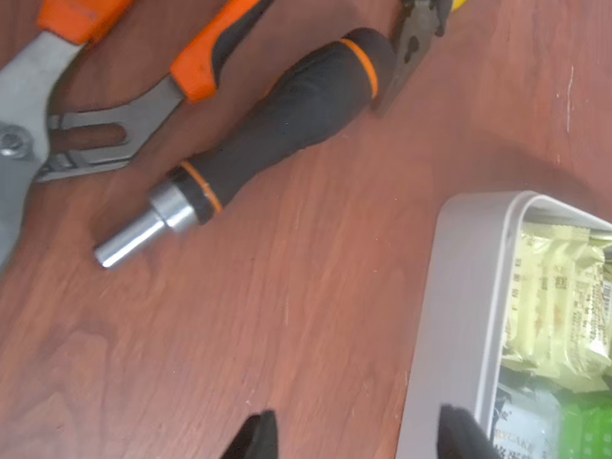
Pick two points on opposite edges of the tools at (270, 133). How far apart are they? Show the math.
True size ≈ 15.2 cm
Edges: (103, 267), (389, 40)
Apparent size = sqrt((389 - 103)^2 + (267 - 40)^2) = 365 px
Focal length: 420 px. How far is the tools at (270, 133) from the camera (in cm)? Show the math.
Distance from the camera = focal length * true size / apparent size = 420 * 15.2 / 365 = 17.5 cm
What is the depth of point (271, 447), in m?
0.088
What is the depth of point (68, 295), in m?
0.161
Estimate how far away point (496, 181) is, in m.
0.295
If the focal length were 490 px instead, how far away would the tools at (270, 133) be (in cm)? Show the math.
Distance from the camera = focal length * true size / apparent size = 490 * 15.2 / 365 = 20.4 cm
